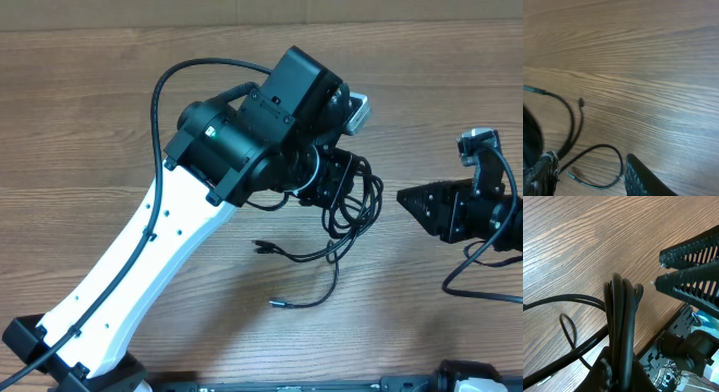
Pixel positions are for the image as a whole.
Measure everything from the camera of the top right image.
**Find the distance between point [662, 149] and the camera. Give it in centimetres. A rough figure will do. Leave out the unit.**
33

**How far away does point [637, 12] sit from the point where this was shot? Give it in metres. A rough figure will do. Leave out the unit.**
0.43

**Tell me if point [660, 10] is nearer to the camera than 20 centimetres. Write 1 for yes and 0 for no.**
0

